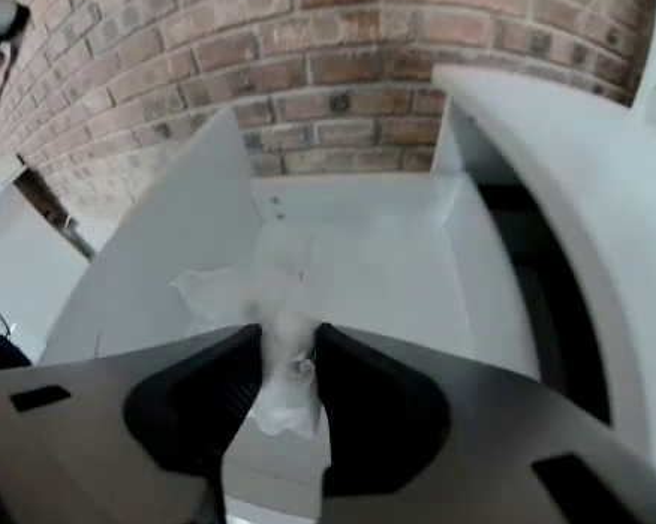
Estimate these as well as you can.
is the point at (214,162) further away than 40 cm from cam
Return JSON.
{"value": false}
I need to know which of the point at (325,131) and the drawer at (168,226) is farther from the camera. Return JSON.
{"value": "point at (325,131)"}
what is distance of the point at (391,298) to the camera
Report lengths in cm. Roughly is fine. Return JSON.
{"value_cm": 27}
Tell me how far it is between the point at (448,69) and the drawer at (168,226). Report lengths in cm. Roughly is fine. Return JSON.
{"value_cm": 32}
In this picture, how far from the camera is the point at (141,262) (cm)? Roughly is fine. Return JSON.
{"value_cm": 14}
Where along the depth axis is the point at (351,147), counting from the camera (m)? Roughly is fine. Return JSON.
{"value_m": 0.40}
